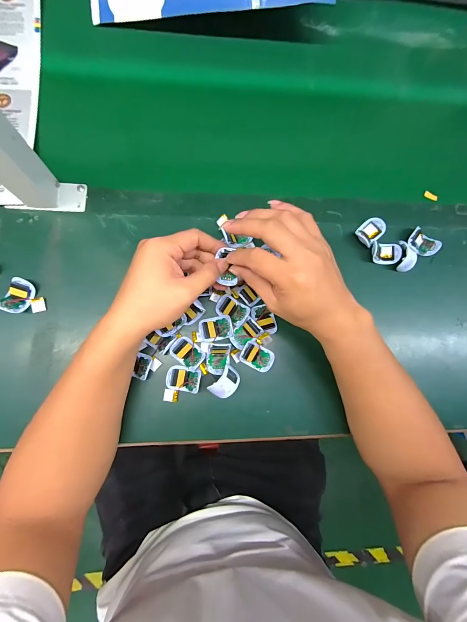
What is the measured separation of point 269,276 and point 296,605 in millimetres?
287

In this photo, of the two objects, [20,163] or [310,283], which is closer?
[310,283]

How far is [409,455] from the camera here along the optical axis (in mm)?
306

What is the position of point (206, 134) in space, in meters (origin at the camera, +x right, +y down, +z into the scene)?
(-0.065, -0.421, 0.686)

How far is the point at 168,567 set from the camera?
0.336 metres

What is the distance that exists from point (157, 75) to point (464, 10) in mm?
566

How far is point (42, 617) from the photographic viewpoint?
0.222 metres

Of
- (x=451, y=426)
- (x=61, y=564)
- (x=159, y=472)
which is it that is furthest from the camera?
(x=159, y=472)

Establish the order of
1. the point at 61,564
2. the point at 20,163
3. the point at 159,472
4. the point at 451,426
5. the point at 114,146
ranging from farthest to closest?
1. the point at 114,146
2. the point at 159,472
3. the point at 451,426
4. the point at 20,163
5. the point at 61,564

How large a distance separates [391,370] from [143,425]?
30.3 centimetres

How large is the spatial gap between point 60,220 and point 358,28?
2.255 feet

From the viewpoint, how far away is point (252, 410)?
37.6 cm

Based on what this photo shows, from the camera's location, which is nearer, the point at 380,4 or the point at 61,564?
the point at 61,564

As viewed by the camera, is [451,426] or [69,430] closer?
[69,430]

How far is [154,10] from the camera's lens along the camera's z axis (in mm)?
436

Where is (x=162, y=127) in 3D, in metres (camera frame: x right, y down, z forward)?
(-0.152, -0.395, 0.619)

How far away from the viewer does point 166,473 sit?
19.66 inches

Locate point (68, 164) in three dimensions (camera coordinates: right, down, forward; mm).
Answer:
(-282, -250, 492)

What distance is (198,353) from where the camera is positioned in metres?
0.369

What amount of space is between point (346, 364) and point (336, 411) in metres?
0.095

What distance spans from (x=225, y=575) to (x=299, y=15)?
2.738ft

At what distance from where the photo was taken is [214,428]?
1.247ft

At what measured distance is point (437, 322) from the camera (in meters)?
0.419
